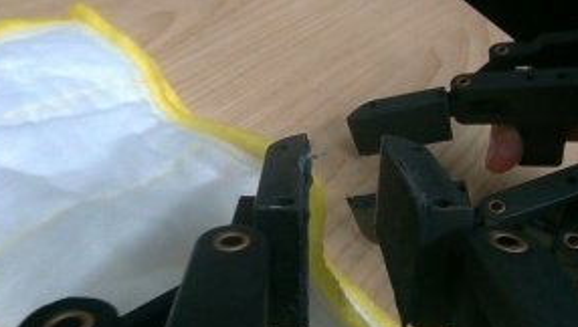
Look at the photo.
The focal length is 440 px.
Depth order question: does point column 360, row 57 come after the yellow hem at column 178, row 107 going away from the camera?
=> yes
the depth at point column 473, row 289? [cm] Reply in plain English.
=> The camera sees point column 473, row 289 at a depth of 6.6 cm.
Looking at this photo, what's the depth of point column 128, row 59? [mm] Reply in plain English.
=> The depth of point column 128, row 59 is 172 mm.
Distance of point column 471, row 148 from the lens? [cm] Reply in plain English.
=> The z-distance from the camera to point column 471, row 148 is 23.7 cm.
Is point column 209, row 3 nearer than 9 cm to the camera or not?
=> no
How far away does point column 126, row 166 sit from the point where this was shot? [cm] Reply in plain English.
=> Point column 126, row 166 lies at roughly 14.7 cm from the camera.
